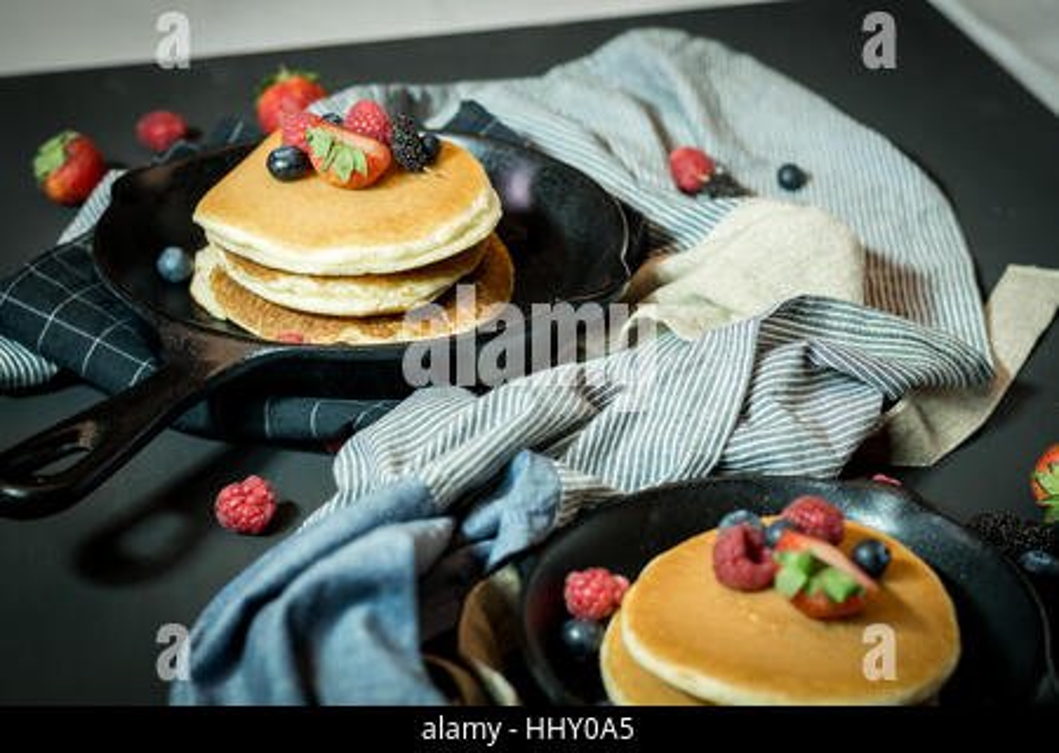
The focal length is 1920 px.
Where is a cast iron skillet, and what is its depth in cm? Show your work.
Location: (871, 504)
Edges: (533, 556), (1036, 598)
Apparent size = √((1036 − 533)² + (598 − 556)²) = 505 px
Actual size ≈ 16.8 cm
Distance from the camera = focal length × actual size ÷ apparent size = 1920 × 16.8 ÷ 505 = 63.9 cm
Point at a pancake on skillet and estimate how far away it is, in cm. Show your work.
Location: (775, 638)
Edges: (610, 638), (958, 638)
Apparent size = 958 − 610 = 348 px
Actual size ≈ 10.8 cm
Distance from the camera = focal length × actual size ÷ apparent size = 1920 × 10.8 ÷ 348 = 59.6 cm
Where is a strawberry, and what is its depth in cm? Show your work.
Location: (820, 577)
Edges: (775, 549), (864, 605)
Apparent size = √((864 − 775)² + (605 − 549)²) = 105 px
Actual size ≈ 3.3 cm
Distance from the camera = focal length × actual size ÷ apparent size = 1920 × 3.3 ÷ 105 = 60.3 cm
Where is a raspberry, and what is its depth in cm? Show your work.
Location: (817, 518)
Edges: (789, 504), (843, 532)
Apparent size = √((843 − 789)² + (532 − 504)²) = 61 px
Actual size ≈ 2.0 cm
Distance from the camera = focal length × actual size ÷ apparent size = 1920 × 2.0 ÷ 61 = 63.0 cm
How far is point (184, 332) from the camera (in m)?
0.738
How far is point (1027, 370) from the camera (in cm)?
84.1
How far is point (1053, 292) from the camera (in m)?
0.889
